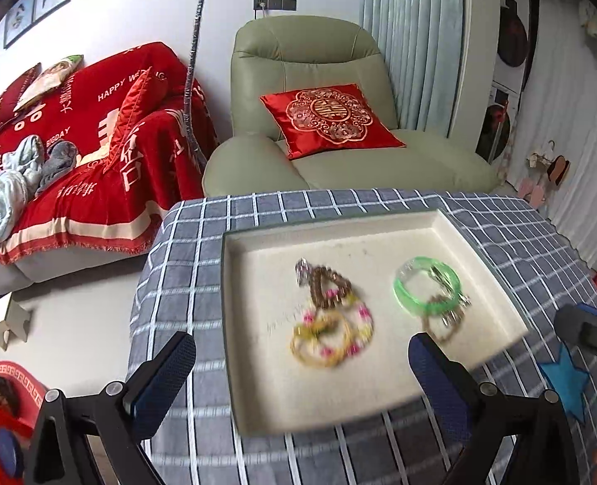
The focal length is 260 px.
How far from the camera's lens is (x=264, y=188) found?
0.564 meters

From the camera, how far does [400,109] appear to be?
114.1 cm

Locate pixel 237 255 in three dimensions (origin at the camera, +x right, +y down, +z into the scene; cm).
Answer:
(-7.1, 1.5, 29.2)

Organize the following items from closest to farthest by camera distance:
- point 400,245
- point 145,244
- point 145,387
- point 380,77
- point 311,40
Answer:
1. point 145,387
2. point 400,245
3. point 145,244
4. point 311,40
5. point 380,77

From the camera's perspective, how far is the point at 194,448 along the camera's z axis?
0.140m

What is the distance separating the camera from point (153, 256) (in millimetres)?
314

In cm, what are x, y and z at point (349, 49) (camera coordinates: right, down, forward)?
(24.0, -93.6, 96.3)

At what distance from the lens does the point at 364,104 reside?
0.899m

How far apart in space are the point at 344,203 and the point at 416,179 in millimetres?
402

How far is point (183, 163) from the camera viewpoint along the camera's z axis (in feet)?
2.229

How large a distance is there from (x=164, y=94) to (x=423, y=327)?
113.6 centimetres

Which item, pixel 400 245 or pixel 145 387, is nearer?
pixel 145 387

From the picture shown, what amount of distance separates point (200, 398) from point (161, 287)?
0.131 metres

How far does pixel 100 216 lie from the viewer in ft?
2.212

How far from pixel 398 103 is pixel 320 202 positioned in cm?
111.7

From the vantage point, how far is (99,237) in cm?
70.4

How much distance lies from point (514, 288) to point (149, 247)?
0.922 metres

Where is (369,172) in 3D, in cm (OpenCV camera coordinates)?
(19.4, -19.4, 67.5)

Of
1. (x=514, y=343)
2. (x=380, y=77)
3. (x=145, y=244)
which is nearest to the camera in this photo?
(x=514, y=343)

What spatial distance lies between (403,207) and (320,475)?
0.376 metres

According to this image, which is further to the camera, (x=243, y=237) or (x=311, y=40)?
(x=311, y=40)

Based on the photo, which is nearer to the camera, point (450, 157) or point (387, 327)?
point (387, 327)

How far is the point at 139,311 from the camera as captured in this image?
0.240 metres
